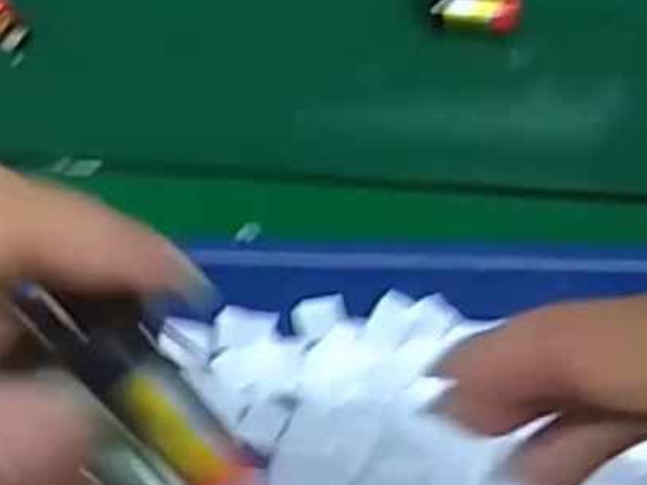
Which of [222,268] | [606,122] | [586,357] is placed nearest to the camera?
[586,357]

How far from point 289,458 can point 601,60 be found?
1.690ft

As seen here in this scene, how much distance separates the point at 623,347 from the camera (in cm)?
12.4

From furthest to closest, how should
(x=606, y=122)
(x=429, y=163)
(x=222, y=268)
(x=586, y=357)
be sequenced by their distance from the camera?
(x=429, y=163)
(x=606, y=122)
(x=222, y=268)
(x=586, y=357)

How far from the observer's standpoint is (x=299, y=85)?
0.86 meters

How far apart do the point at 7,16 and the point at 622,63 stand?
479 millimetres

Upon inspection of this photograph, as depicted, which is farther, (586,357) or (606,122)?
(606,122)

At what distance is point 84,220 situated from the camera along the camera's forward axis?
13.9 cm

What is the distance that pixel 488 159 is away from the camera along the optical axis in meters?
0.80

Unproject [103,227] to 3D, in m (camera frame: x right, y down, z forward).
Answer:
(-0.033, -0.002, 0.140)

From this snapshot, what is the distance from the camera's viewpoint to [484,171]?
80.6cm

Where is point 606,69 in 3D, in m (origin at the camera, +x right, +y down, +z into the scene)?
(0.222, -0.136, 0.719)

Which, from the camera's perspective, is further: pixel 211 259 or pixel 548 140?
pixel 548 140

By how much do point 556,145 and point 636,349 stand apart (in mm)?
665

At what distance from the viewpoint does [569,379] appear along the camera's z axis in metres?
0.13

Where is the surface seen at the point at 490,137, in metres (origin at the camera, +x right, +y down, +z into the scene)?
(0.146, -0.092, 0.802)

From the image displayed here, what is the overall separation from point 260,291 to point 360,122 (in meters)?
0.52

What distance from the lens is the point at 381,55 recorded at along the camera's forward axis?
2.752ft

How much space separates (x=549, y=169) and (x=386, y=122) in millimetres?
156

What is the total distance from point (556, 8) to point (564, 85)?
0.06m

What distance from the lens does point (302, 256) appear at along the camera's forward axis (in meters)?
0.35

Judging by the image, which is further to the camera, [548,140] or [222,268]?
[548,140]

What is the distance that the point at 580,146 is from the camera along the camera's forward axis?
2.449ft
